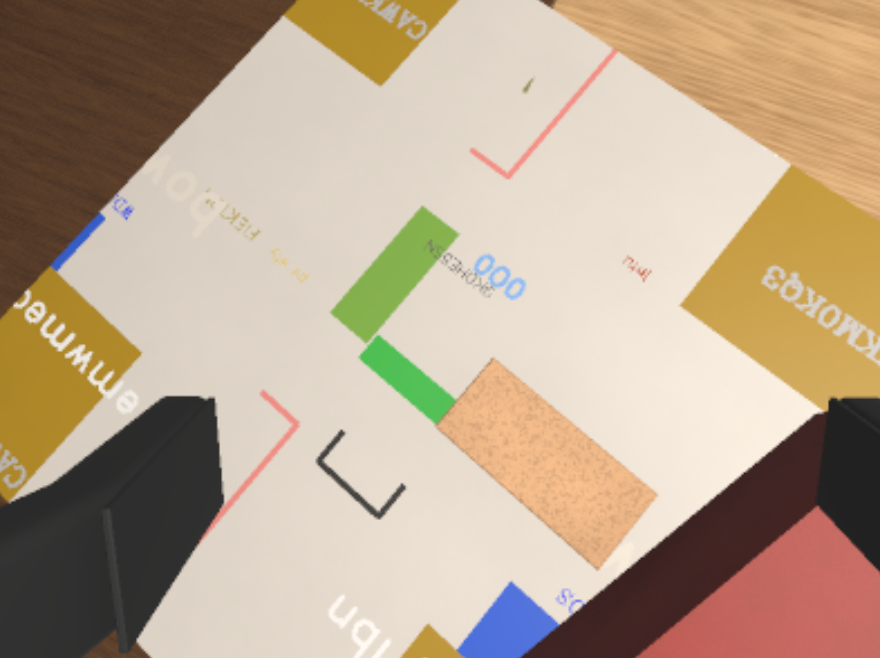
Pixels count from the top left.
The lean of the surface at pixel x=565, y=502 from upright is 90°.
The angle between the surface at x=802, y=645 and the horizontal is 0°.
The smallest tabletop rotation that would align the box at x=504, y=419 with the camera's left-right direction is 41°.
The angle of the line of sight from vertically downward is 14°.
